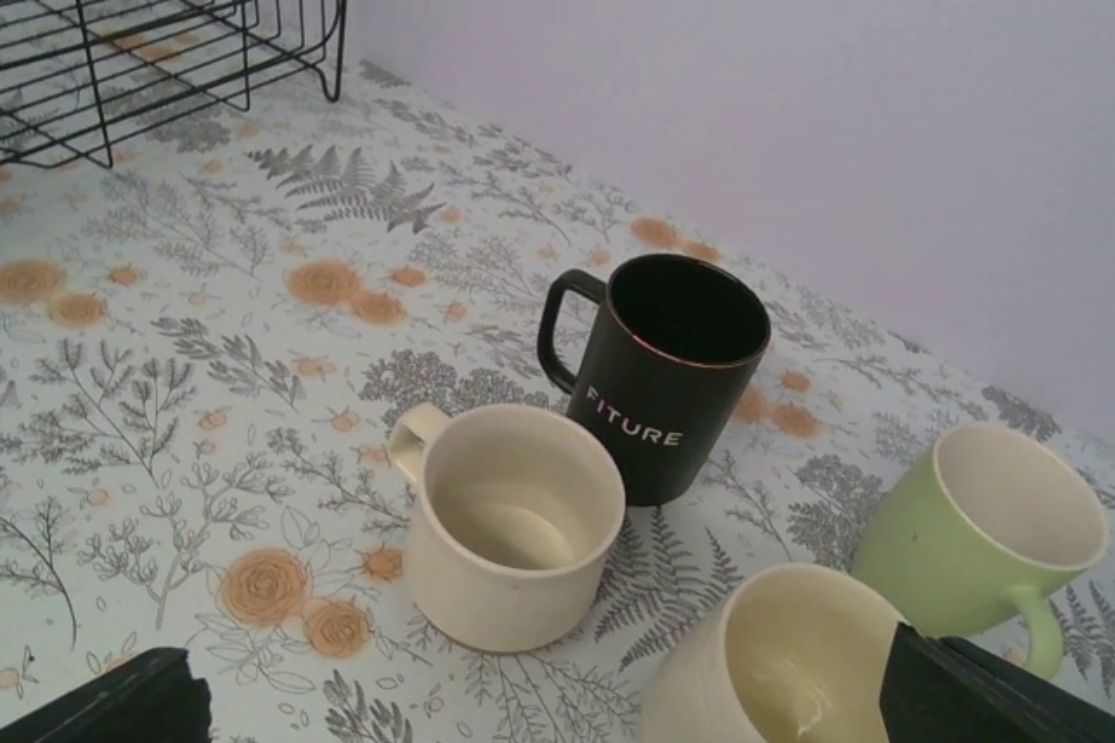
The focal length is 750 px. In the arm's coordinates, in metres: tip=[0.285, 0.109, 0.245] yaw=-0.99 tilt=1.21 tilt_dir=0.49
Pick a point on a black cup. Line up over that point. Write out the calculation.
Black cup: pixel (663, 371)
Going straight down, the gripper lands: below the image
Offset right in the image ~ 0.075 m
Offset up in the image ~ 0.208 m
Image right, in the arm's axes = (cos(yaw), sin(yaw)) = (cos(-0.99), sin(-0.99)) = (0.549, -0.836)
Image up, in the arm's axes = (-sin(yaw), cos(yaw)) = (0.836, 0.549)
Move = offset right * image right + offset up * image up = 0.075 * (0.549, -0.836) + 0.208 * (0.836, 0.549) = (0.215, 0.051) m
Target = tip + move = (0.285, 0.109) + (0.215, 0.051) = (0.500, 0.160) m
Length of the move = sqrt(0.215**2 + 0.051**2) = 0.221 m
Lined up before moving (within 0.02 m)? 0.221 >= 0.02, so no
